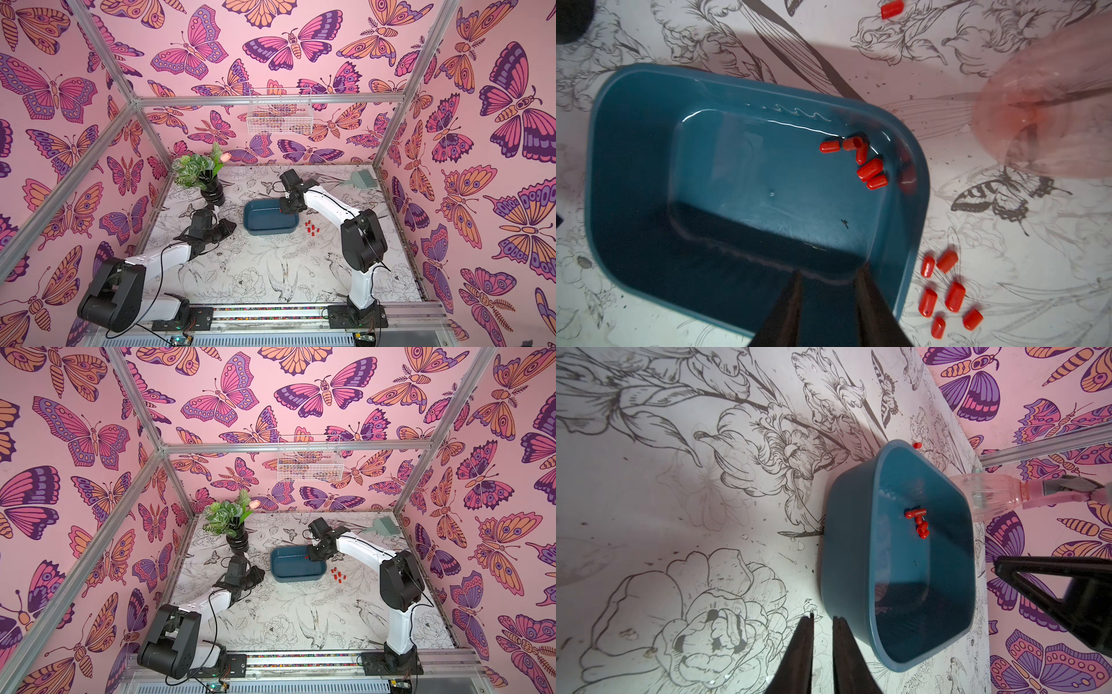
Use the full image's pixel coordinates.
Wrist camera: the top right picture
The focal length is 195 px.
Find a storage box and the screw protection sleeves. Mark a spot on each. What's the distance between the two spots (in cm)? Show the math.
Storage box: pixel (616, 168), depth ≈ 16.5 cm
Screw protection sleeves: pixel (869, 169), depth ≈ 17.2 cm
Gap across the image ≈ 21.6 cm
Depth gap = 17.2 − 16.5 = 0.7 cm
Straight-line distance = √(gap across the image² + depth gap²) = √(21.6² + 0.7²) = 21.6 cm
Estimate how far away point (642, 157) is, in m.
0.181
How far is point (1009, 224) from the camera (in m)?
0.171
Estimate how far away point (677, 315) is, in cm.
23.0
